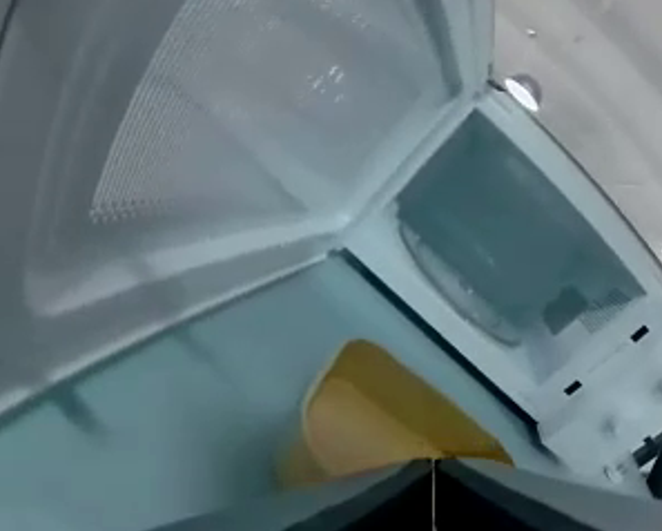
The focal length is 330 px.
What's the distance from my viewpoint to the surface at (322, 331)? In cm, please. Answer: About 27.7 cm
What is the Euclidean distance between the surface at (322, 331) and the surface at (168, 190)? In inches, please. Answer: About 6.9 in
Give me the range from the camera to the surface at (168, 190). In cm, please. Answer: About 13.3 cm
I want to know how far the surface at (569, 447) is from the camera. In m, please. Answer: About 0.294 m
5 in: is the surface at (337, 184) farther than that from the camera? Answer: Yes
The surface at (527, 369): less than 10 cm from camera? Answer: No
